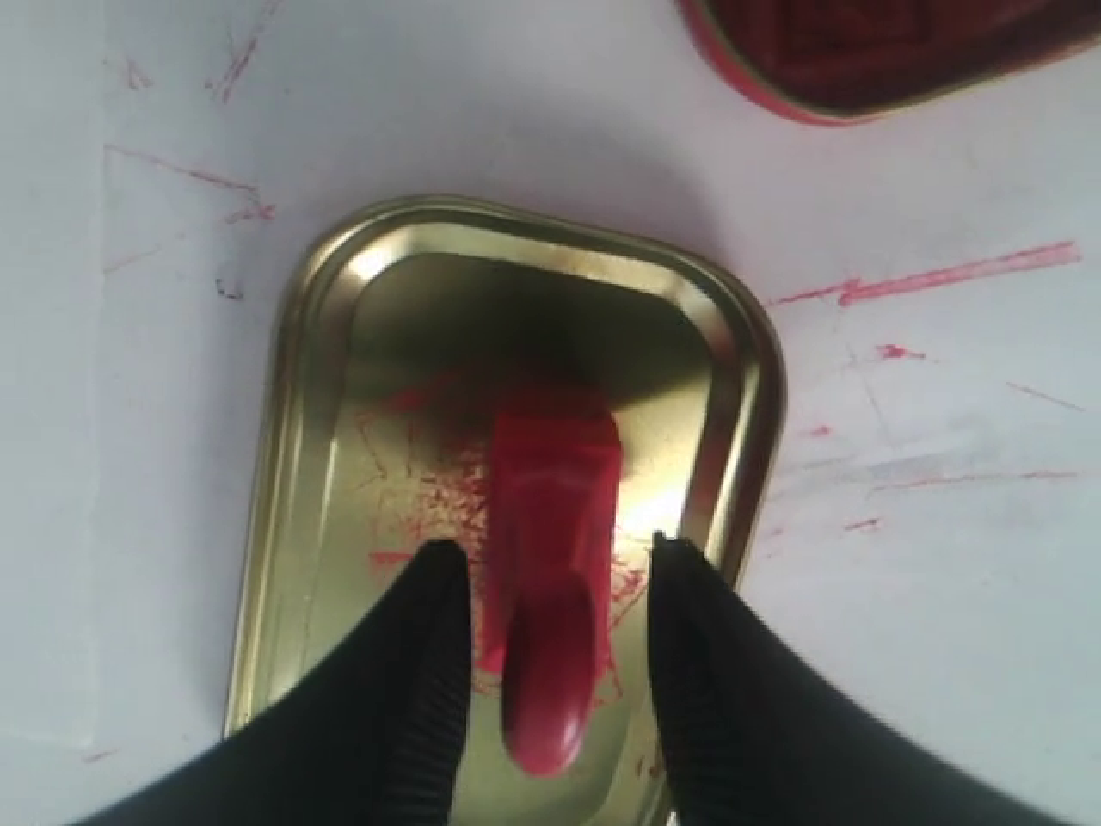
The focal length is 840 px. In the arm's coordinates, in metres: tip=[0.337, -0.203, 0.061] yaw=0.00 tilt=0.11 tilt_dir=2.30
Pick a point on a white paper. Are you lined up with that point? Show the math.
White paper: pixel (52, 38)
Going straight down, the gripper lands at: (559, 600)
Offset right in the picture ≈ -0.082 m
Offset up in the picture ≈ 0.076 m
Picture right, in the arm's axes = (cos(yaw), sin(yaw)) = (cos(0.00), sin(0.00)) = (1.000, 0.000)
Picture up, in the arm's axes = (-sin(yaw), cos(yaw)) = (0.000, 1.000)
Move = offset right * picture right + offset up * picture up = -0.082 * (1.000, 0.000) + 0.076 * (0.000, 1.000) = (-0.082, 0.076) m
New position = tip + move = (0.337, -0.203) + (-0.082, 0.076) = (0.255, -0.127) m
Distance to move = sqrt((-0.082)^2 + 0.076^2) = 0.112 m
Lined up (within 0.02 m)? 0.112 >= 0.02, so no
